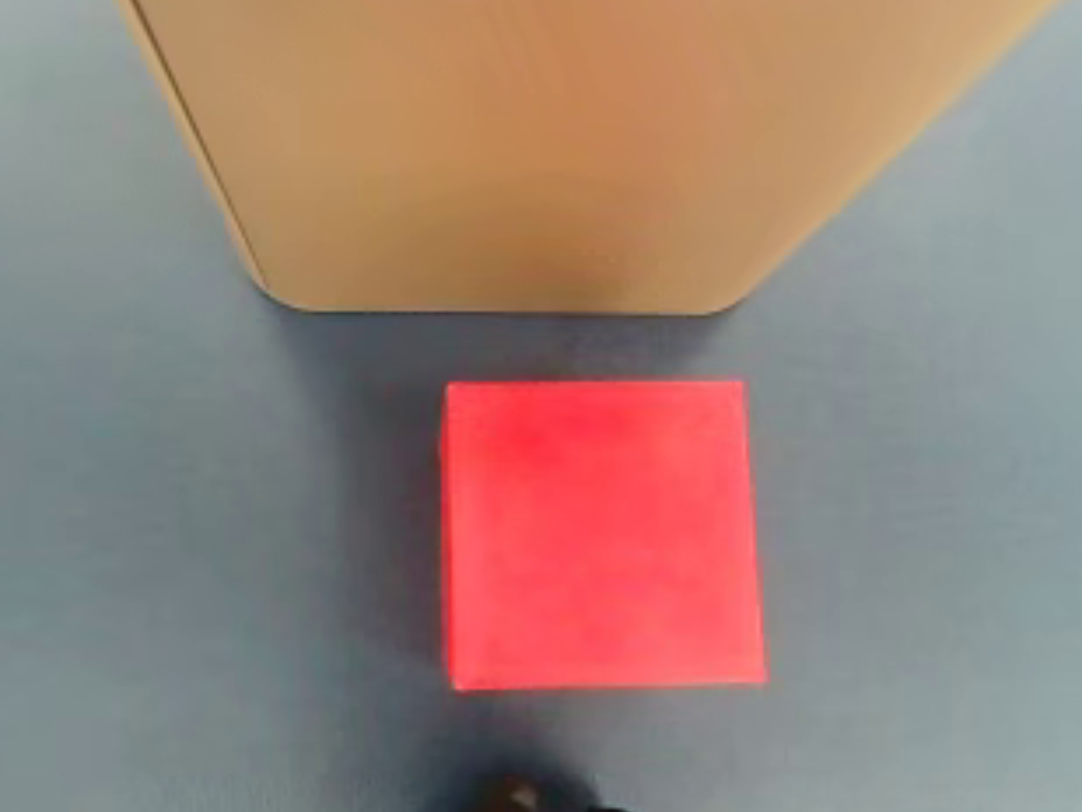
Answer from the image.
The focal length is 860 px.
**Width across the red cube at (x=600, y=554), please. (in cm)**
3.6cm.

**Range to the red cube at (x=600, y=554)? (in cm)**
10.0cm.

